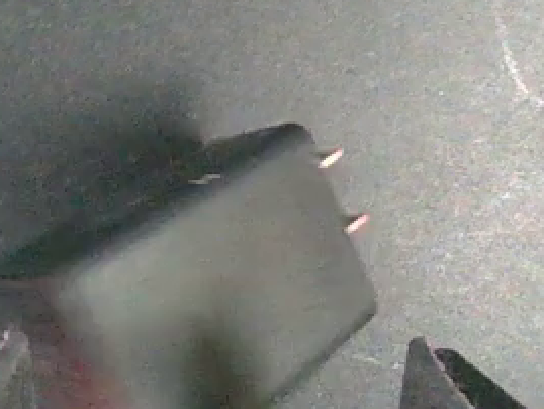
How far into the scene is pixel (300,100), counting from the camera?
Around 145 millimetres.
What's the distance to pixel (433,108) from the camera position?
153 millimetres or so.
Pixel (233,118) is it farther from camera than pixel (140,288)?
Yes.
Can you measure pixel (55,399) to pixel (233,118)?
Approximately 56 millimetres.
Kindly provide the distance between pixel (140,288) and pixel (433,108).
Just about 73 millimetres.
